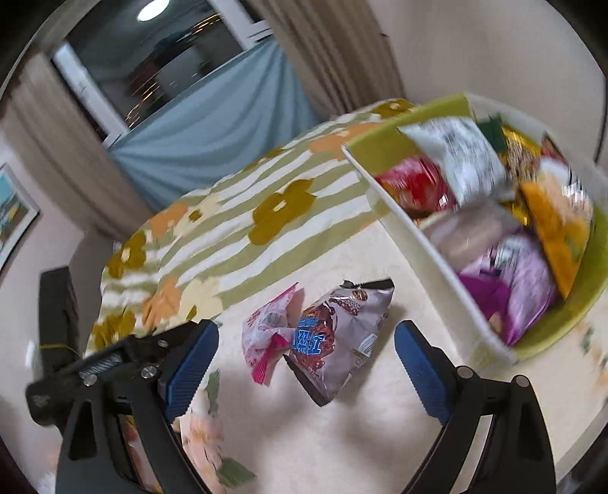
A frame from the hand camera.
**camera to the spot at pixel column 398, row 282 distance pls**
It's roughly 27.0 cm from the lens.

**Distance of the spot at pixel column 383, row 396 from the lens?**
Around 20.1 cm.

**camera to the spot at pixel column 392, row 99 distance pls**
97.5 cm or so.

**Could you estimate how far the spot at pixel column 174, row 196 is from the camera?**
Roughly 135.6 cm.

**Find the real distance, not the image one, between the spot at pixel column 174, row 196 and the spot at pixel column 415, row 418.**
That's roughly 165.0 cm.

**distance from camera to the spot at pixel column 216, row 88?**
About 99.3 cm from the camera.

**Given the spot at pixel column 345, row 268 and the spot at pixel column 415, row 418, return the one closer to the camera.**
The spot at pixel column 415, row 418 sits closer.

